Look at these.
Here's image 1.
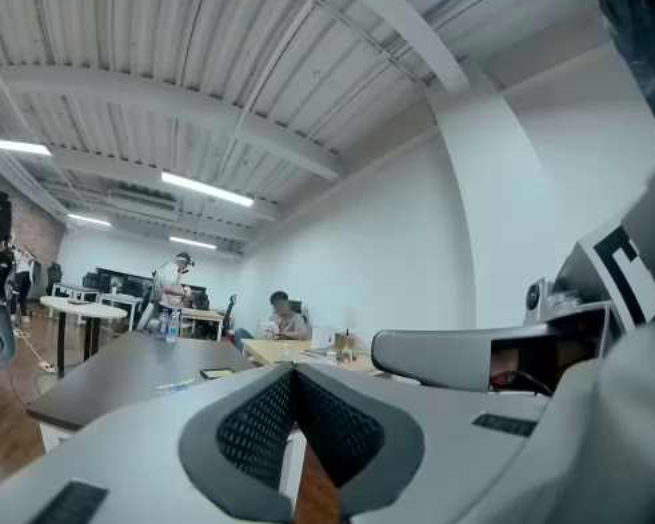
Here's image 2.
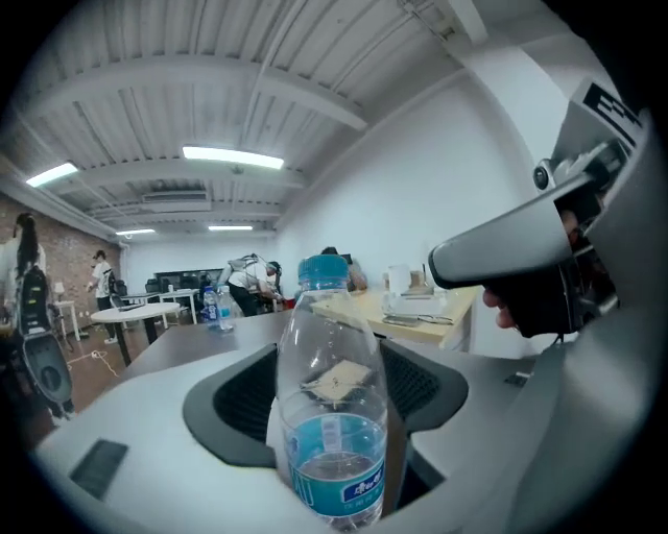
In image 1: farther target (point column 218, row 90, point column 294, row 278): point column 294, row 278
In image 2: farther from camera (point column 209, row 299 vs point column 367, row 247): point column 367, row 247
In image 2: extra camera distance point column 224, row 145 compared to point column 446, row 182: 0.64 meters
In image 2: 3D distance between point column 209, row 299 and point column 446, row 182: 2.00 meters
